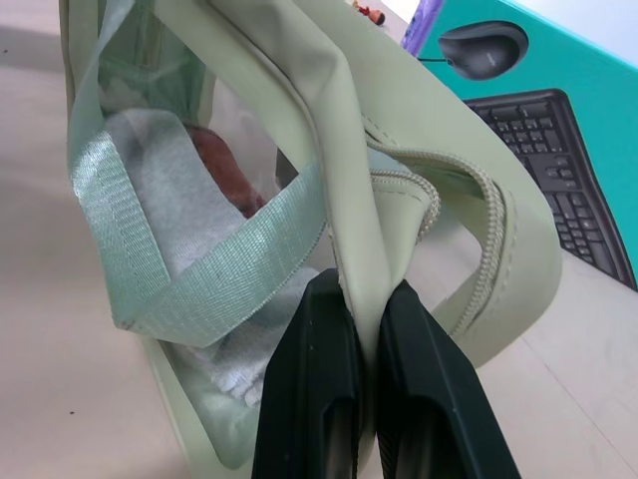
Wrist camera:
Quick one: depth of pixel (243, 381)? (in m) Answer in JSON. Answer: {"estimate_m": 0.172}
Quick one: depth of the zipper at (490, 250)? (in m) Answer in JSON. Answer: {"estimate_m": 0.089}
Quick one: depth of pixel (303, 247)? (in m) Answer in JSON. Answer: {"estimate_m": 0.100}
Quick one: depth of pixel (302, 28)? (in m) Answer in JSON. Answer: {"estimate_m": 0.100}
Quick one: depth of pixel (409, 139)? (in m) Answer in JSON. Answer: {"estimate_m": 0.108}
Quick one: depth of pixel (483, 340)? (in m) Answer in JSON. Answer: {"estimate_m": 0.095}
